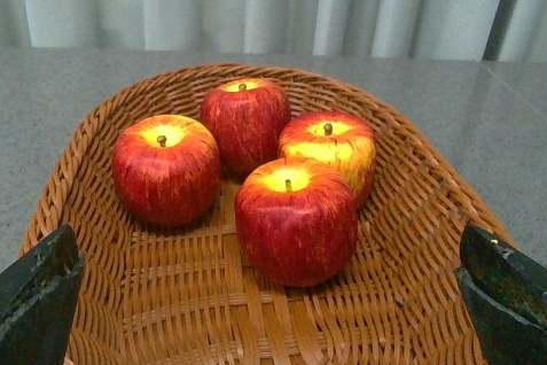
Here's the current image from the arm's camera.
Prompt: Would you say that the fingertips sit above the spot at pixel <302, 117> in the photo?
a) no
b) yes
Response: a

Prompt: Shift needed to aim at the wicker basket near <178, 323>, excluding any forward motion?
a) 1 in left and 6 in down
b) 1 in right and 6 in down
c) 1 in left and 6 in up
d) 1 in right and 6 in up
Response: a

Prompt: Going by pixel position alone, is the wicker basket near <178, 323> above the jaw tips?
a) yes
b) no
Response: b

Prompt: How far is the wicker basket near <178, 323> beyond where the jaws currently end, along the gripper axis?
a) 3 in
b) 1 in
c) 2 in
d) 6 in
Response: a

